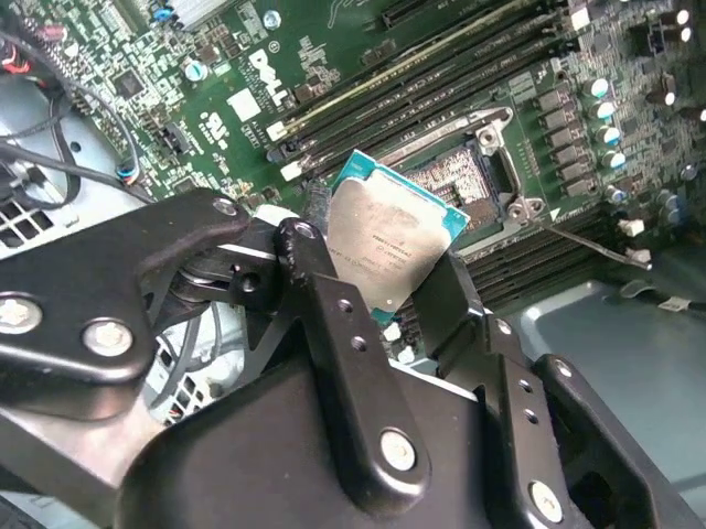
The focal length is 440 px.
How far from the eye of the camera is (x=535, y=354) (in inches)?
9.74

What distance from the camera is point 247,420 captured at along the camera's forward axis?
0.202 ft

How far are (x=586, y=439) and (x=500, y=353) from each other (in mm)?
26

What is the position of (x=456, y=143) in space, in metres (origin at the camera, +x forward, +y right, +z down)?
(0.233, 0.056, -0.063)

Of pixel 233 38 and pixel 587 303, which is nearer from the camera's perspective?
pixel 233 38

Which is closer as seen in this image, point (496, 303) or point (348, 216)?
point (348, 216)

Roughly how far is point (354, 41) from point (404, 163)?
2.59 inches

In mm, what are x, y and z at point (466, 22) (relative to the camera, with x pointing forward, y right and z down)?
(206, 54, -114)

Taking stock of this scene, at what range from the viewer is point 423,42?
211 millimetres

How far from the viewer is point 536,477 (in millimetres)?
70

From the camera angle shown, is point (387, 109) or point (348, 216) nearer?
point (348, 216)

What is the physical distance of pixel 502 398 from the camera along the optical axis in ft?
0.287

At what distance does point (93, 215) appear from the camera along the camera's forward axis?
0.867 feet

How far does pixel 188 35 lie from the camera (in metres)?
0.210

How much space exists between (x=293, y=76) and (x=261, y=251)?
14.5 cm

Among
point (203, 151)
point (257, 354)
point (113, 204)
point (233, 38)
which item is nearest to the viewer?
point (257, 354)

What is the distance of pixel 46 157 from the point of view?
219mm

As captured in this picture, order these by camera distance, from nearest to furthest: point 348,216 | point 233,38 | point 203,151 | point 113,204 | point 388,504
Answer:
point 388,504 → point 348,216 → point 233,38 → point 203,151 → point 113,204

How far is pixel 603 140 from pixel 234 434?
0.240 meters

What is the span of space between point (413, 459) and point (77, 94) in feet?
0.805

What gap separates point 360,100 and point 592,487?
18.8cm

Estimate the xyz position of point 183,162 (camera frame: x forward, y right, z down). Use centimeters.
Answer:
(23.7, -9.1, -5.4)

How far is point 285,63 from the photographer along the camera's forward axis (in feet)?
0.708
